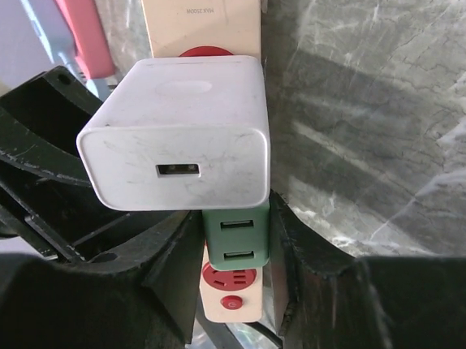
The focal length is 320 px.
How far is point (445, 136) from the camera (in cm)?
10.2
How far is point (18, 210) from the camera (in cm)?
16.3
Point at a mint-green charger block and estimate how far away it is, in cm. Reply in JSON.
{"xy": [237, 233], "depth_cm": 13.2}
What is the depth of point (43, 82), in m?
0.178
